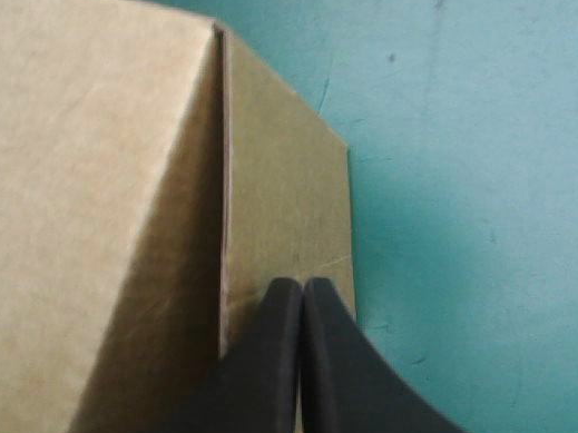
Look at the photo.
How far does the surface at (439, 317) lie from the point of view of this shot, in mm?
Approximately 284mm

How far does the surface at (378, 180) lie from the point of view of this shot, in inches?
Approximately 11.3in

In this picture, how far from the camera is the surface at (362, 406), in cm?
Approximately 7.5cm

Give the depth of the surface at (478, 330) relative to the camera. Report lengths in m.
Approximately 0.280m

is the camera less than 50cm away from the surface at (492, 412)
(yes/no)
Yes

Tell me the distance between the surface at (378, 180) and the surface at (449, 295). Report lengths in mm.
Approximately 68mm

